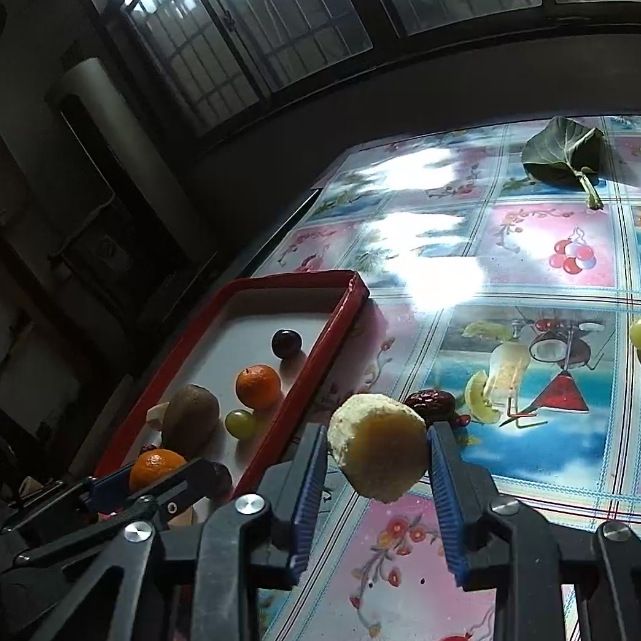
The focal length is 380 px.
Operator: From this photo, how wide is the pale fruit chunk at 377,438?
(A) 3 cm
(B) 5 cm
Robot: A
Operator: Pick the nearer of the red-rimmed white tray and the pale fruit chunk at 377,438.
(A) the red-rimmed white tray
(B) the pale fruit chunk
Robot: B
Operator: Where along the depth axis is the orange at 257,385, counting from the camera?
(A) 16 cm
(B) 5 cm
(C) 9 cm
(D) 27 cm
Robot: D
